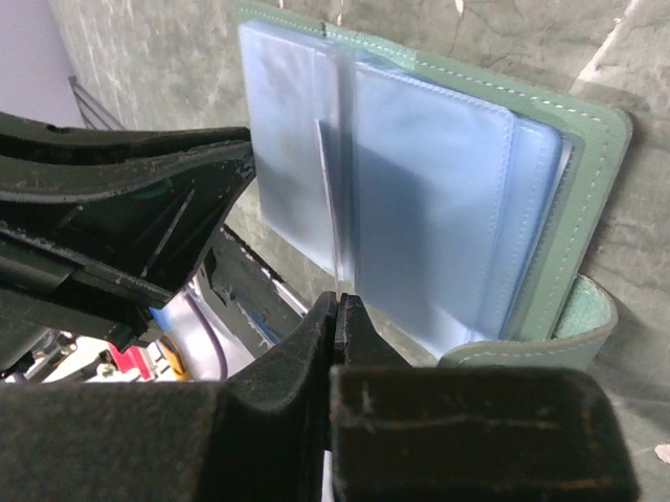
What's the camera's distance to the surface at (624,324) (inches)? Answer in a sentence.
The z-distance from the camera to the surface at (624,324) is 4.2 inches.
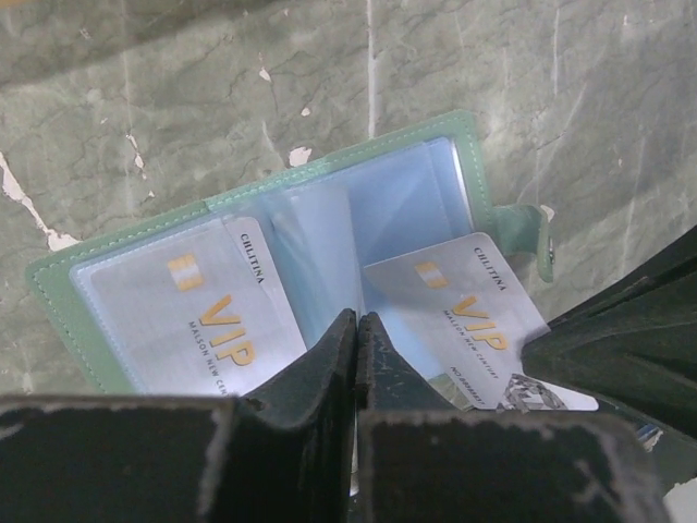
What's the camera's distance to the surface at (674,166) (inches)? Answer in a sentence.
The z-distance from the camera to the surface at (674,166) is 8.1 inches.
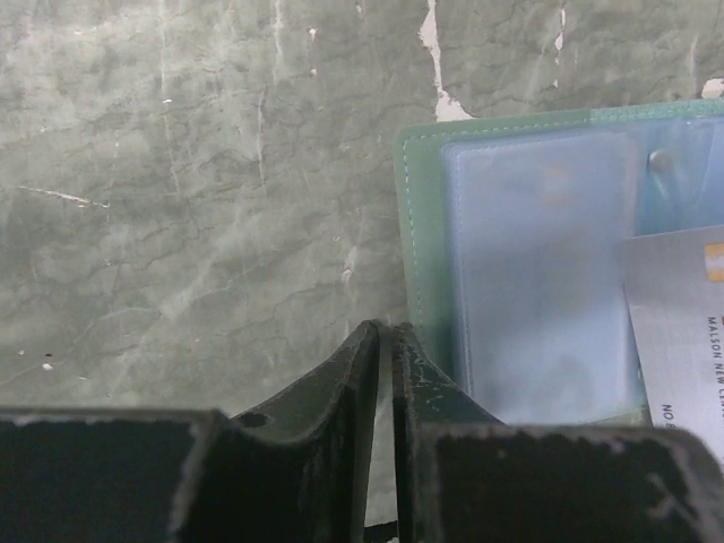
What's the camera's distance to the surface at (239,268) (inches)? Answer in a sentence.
The z-distance from the camera to the surface at (239,268) is 5.7 inches.
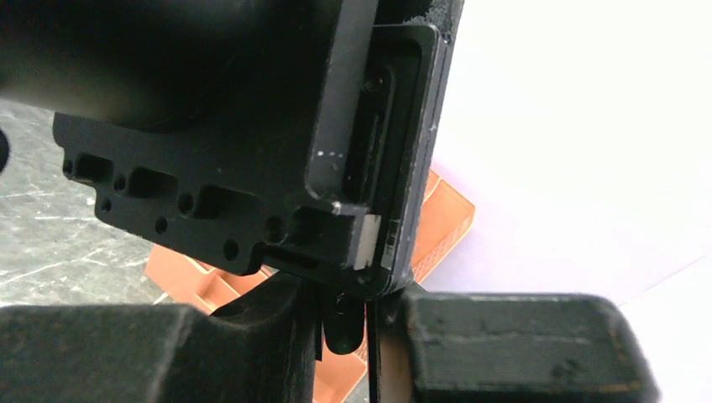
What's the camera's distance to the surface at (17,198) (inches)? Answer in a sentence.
The z-distance from the camera to the surface at (17,198) is 18.9 inches.
